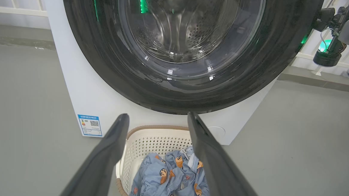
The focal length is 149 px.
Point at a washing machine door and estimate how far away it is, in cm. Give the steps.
Position in the image: (120, 61)
Opposite edges: (81, 50), (298, 50)
Size in pixels = 298 - 81 = 217 px
Physical size ≈ 44.7 cm
Depth = focal length · physical size / size in pixels = 149 · 44.7 / 217 = 30.7 cm
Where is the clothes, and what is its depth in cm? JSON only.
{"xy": [168, 178], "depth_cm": 41.4}
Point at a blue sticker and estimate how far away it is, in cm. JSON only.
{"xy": [90, 125], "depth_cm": 48.1}
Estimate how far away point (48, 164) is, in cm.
44.2
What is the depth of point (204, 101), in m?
0.382
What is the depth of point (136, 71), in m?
0.350
